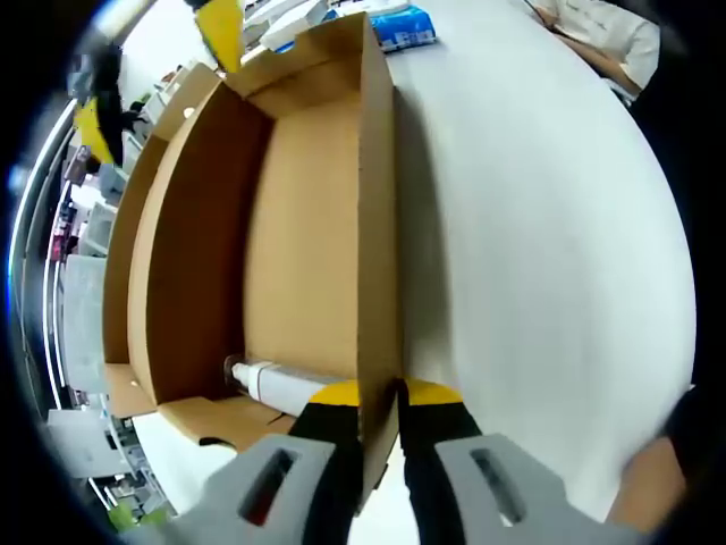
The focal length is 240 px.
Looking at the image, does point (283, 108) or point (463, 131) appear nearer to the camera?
point (463, 131)

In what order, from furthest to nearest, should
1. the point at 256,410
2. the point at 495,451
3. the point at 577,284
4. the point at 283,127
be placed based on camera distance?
1. the point at 283,127
2. the point at 256,410
3. the point at 577,284
4. the point at 495,451

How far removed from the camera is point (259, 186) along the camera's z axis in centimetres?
20.6

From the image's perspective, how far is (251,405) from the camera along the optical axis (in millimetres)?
156

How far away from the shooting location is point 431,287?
150 mm

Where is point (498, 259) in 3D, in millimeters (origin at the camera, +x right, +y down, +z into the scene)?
(79, -11, 140)

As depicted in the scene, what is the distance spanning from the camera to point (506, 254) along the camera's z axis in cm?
13.9

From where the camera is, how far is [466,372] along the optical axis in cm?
13.5

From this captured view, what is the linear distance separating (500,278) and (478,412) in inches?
3.51

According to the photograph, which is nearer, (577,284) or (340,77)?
(577,284)

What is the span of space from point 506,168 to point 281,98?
0.736 ft

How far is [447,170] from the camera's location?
157mm

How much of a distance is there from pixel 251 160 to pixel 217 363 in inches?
8.32

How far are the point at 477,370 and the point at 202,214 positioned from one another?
250 millimetres

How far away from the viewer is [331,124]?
19.1 cm

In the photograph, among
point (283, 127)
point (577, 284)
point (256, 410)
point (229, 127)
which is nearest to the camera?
point (577, 284)

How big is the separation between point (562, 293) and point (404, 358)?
0.116 metres

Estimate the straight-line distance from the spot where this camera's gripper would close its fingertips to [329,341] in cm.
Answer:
5.3

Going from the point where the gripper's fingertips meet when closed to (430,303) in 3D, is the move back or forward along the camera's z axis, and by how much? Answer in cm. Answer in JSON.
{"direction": "forward", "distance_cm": 2.4}

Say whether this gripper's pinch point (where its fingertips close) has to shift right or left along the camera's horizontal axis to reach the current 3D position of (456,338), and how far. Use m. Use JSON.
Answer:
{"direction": "right", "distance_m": 0.053}

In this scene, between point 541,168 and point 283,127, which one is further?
point 283,127

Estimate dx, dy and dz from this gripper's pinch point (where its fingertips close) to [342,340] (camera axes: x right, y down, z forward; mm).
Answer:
(-22, -5, 40)

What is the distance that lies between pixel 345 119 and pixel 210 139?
13.4 centimetres

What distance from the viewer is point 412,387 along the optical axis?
0.319 feet

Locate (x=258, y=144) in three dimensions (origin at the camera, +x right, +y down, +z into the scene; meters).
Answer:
(-0.132, -0.147, 0.214)

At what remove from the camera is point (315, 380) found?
5.85 inches

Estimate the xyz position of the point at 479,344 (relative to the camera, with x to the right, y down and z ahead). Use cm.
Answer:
(6.4, 4.3, 13.6)
